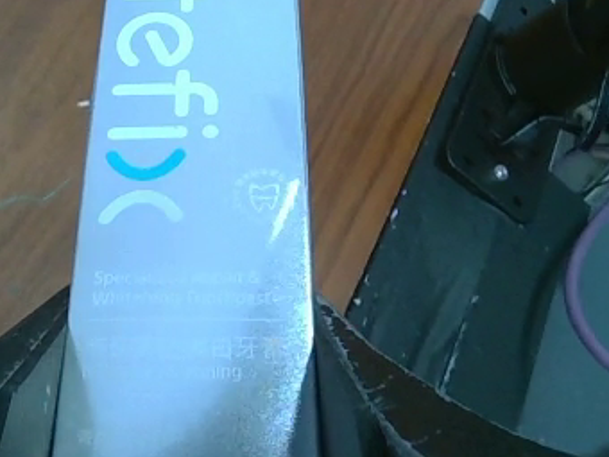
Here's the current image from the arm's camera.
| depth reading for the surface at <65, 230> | 11.4 inches |
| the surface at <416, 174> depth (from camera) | 15.7 inches |
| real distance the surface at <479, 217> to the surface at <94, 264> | 12.7 inches |
